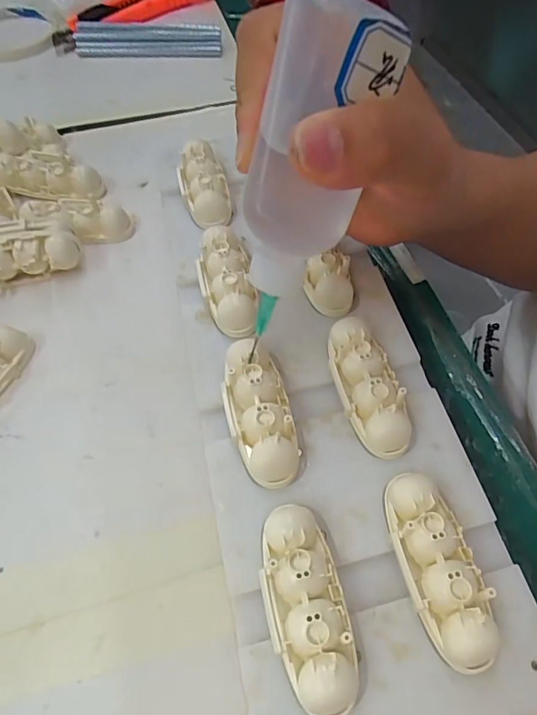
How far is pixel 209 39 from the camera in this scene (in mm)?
404

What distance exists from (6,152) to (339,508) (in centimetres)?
29.2

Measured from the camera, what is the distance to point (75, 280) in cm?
27.6

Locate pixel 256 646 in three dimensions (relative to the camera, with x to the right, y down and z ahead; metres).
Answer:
(-0.003, 0.094, 0.146)

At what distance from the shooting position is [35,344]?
252 mm

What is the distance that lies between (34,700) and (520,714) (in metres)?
0.159

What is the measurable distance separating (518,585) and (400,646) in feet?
0.153

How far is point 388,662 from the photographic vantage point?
0.456ft

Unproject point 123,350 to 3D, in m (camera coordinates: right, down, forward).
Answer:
(-0.072, -0.003, 0.245)

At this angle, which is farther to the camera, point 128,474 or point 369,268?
point 369,268

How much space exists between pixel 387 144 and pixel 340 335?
8.5 centimetres

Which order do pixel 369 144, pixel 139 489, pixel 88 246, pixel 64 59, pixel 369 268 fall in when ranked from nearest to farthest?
pixel 369 144 → pixel 139 489 → pixel 369 268 → pixel 88 246 → pixel 64 59

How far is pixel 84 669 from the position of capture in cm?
16.4

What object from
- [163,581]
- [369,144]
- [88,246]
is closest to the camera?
[369,144]

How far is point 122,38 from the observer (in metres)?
0.407

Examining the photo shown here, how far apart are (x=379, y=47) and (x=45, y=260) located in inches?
7.92

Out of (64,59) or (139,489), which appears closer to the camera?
(139,489)

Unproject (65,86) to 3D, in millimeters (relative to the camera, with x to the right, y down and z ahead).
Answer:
(-150, -202, 383)

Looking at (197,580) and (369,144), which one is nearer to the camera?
(369,144)

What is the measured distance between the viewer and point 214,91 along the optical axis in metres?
0.378

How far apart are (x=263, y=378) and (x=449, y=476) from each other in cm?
8.2

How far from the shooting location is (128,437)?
8.52 inches

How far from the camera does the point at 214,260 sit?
22.9 cm
